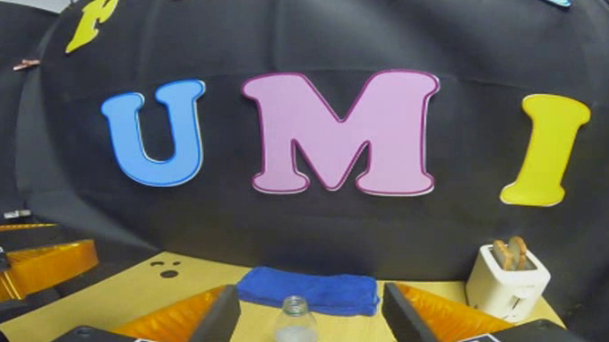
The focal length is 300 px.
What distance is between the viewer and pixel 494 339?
0.067 meters

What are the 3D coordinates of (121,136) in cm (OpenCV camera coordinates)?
(-53.7, -13.4, 75.1)

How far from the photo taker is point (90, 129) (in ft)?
2.435

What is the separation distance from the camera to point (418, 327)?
0.092 m

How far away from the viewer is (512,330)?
6.9cm

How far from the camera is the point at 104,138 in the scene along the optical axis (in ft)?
2.456

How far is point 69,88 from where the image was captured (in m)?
0.709

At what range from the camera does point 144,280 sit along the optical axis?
0.806 meters

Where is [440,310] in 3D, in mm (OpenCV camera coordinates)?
(60, 66, 105)

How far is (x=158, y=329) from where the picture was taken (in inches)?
3.47

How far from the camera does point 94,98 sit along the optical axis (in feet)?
2.385
